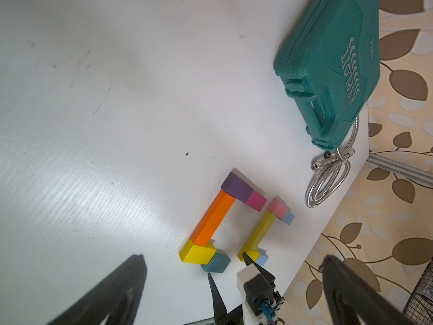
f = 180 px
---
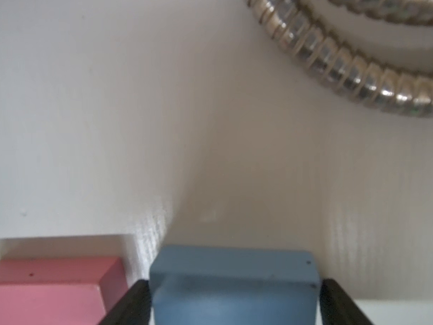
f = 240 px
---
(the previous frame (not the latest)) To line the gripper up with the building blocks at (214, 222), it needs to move 3.1cm left.
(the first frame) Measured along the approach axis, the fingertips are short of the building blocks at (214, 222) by 15.4cm.
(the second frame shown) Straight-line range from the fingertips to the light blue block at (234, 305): 1.1cm.
